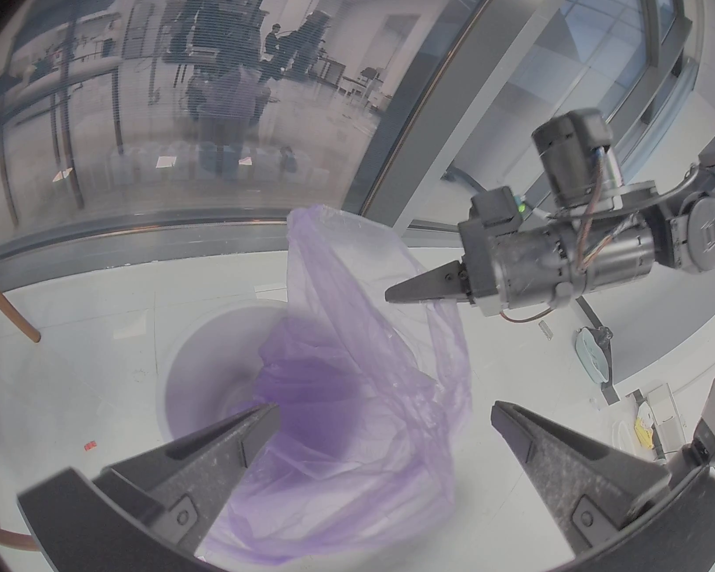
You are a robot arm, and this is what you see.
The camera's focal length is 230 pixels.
Estimate depth: the point at (x=213, y=127). In inches, please.
Answer: 16.2
Which is nearer to us in this shot, the point at (x=478, y=349) or the point at (x=212, y=201)?
Answer: point at (x=212, y=201)
From where this photo was taken, how far away is the point at (x=549, y=400)? In inches, please.
Answer: 27.3
